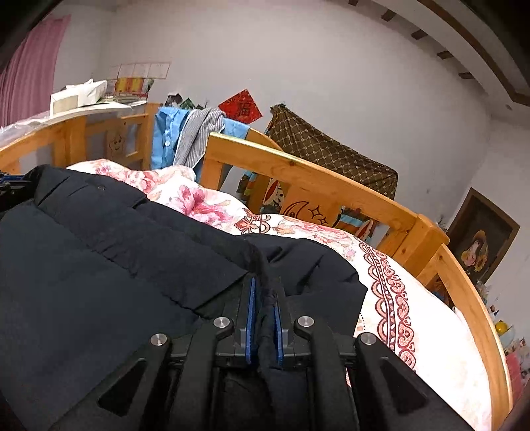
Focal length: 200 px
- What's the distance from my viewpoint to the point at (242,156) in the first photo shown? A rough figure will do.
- About 384mm
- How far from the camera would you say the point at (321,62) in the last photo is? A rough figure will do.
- About 1318mm
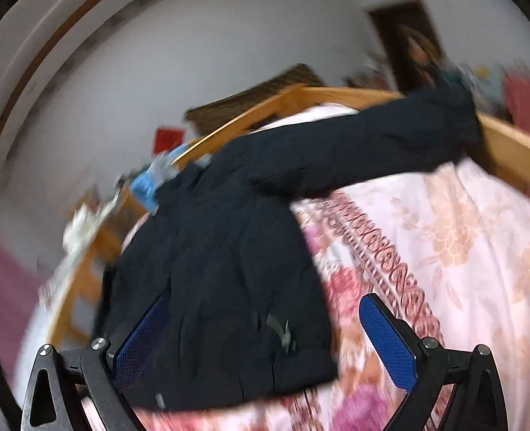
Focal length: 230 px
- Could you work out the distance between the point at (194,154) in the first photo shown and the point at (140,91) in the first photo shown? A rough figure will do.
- About 1687mm
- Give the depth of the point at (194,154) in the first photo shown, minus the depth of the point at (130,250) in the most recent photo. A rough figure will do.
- 165mm
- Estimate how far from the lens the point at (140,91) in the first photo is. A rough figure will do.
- About 1488mm
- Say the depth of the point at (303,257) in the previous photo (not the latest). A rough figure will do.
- About 179mm
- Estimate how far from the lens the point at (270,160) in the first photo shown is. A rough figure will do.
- About 379mm
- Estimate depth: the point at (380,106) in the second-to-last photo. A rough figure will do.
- About 1457mm
